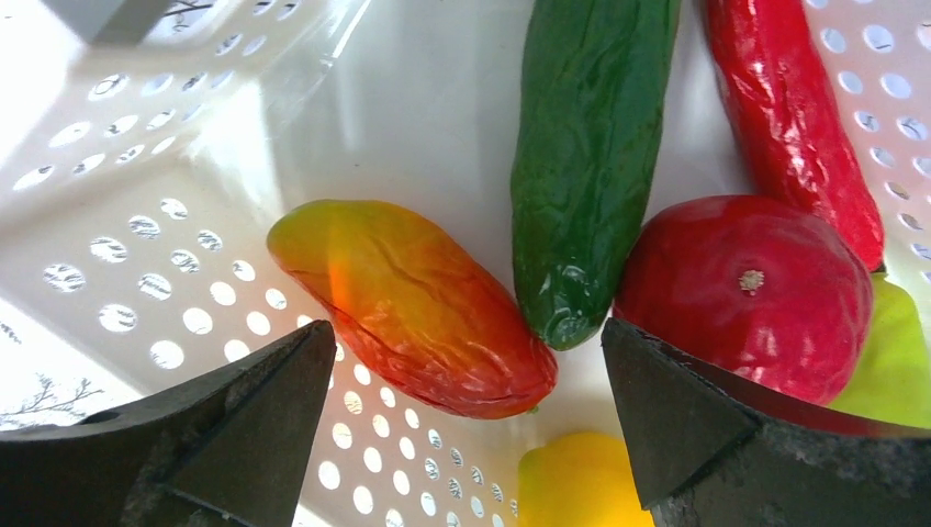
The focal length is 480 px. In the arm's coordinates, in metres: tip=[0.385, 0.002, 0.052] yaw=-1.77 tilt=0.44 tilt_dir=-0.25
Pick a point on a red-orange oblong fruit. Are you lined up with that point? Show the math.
Red-orange oblong fruit: at (432, 326)
Spot straight below the gripper: (467, 327)
Gap right in the picture ≈ -0.011 m
Gap up in the picture ≈ 0.002 m
Picture right, in the arm's axes = (cos(yaw), sin(yaw)) = (cos(-1.77), sin(-1.77)) = (-0.198, -0.980)
Picture up, in the arm's axes = (-sin(yaw), cos(yaw)) = (0.980, -0.198)
Move = gap right * picture right + gap up * picture up = -0.011 * (-0.198, -0.980) + 0.002 * (0.980, -0.198) = (0.004, 0.010) m
Target = tip + move = (0.385, 0.002) + (0.004, 0.010) = (0.389, 0.012) m
Distance to move = sqrt(0.004^2 + 0.010^2) = 0.011 m
Lined up (within 0.02 m)? 0.011 < 0.02, so yes
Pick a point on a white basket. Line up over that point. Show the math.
White basket: at (144, 284)
Spot straight below the gripper: (467, 327)
Gap right in the picture ≈ -0.086 m
Gap up in the picture ≈ 0.023 m
Picture right, in the arm's axes = (cos(yaw), sin(yaw)) = (cos(-1.77), sin(-1.77)) = (-0.198, -0.980)
Picture up, in the arm's axes = (-sin(yaw), cos(yaw)) = (0.980, -0.198)
Move = gap right * picture right + gap up * picture up = -0.086 * (-0.198, -0.980) + 0.023 * (0.980, -0.198) = (0.040, 0.080) m
Target = tip + move = (0.385, 0.002) + (0.040, 0.080) = (0.425, 0.082) m
Distance to move = sqrt(0.040^2 + 0.080^2) = 0.089 m
Lined up before the move (within 0.02 m)? 0.089 >= 0.02, so no
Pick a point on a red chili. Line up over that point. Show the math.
Red chili: at (781, 104)
Spot straight below the gripper: (467, 327)
Gap right in the picture ≈ 0.099 m
Gap up in the picture ≈ 0.063 m
Picture right, in the arm's axes = (cos(yaw), sin(yaw)) = (cos(-1.77), sin(-1.77)) = (-0.198, -0.980)
Picture up, in the arm's axes = (-sin(yaw), cos(yaw)) = (0.980, -0.198)
Move = gap right * picture right + gap up * picture up = 0.099 * (-0.198, -0.980) + 0.063 * (0.980, -0.198) = (0.042, -0.109) m
Target = tip + move = (0.385, 0.002) + (0.042, -0.109) = (0.427, -0.107) m
Distance to move = sqrt(0.042^2 + (-0.109)^2) = 0.117 m
Lined up before the move (within 0.02 m)? 0.117 >= 0.02, so no
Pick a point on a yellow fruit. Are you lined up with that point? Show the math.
Yellow fruit: at (576, 493)
Spot straight below the gripper: (467, 327)
Gap right in the picture ≈ 0.043 m
Gap up in the picture ≈ -0.083 m
Picture right, in the arm's axes = (cos(yaw), sin(yaw)) = (cos(-1.77), sin(-1.77)) = (-0.198, -0.980)
Picture up, in the arm's axes = (-sin(yaw), cos(yaw)) = (0.980, -0.198)
Move = gap right * picture right + gap up * picture up = 0.043 * (-0.198, -0.980) + (-0.083) * (0.980, -0.198) = (-0.090, -0.026) m
Target = tip + move = (0.385, 0.002) + (-0.090, -0.026) = (0.295, -0.024) m
Distance to move = sqrt((-0.090)^2 + (-0.026)^2) = 0.094 m
Lined up (within 0.02 m)? 0.094 >= 0.02, so no
